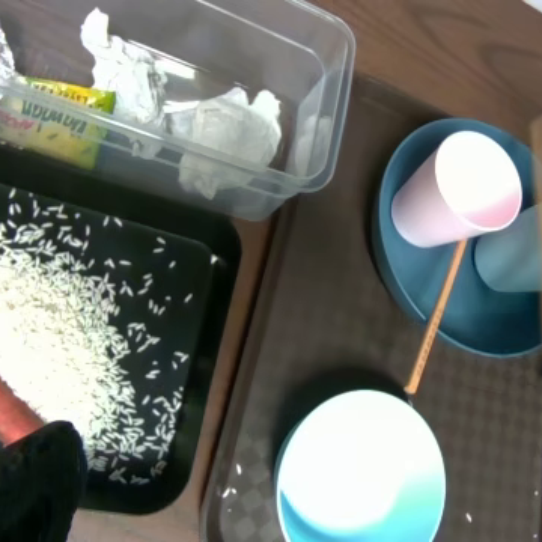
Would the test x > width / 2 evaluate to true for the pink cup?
yes
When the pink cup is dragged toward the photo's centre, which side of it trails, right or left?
right
